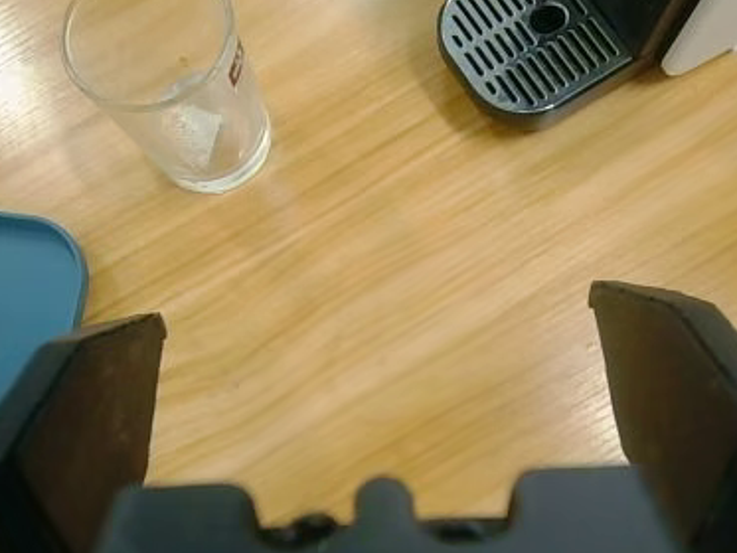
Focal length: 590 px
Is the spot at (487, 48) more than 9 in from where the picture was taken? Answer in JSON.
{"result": true}
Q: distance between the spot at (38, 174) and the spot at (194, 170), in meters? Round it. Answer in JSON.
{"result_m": 0.10}
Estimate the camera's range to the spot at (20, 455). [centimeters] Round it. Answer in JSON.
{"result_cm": 7}
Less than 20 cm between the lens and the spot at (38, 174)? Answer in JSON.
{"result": false}
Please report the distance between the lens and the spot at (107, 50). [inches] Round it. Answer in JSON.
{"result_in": 11}
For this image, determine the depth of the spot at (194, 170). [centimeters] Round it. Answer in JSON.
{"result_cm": 30}
